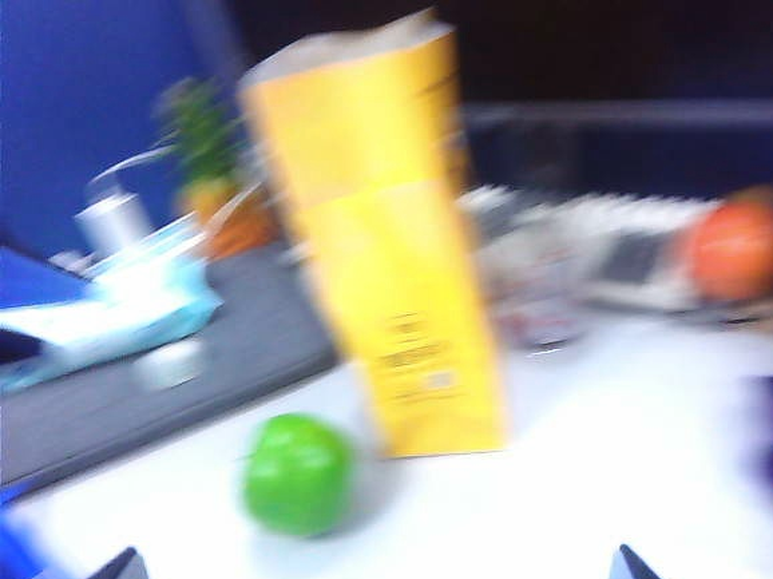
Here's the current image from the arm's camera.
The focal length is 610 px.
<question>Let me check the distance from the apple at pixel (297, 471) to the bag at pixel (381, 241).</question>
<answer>15 centimetres</answer>
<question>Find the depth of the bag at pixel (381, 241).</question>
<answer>36 centimetres</answer>
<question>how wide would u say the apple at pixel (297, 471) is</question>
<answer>7 centimetres</answer>
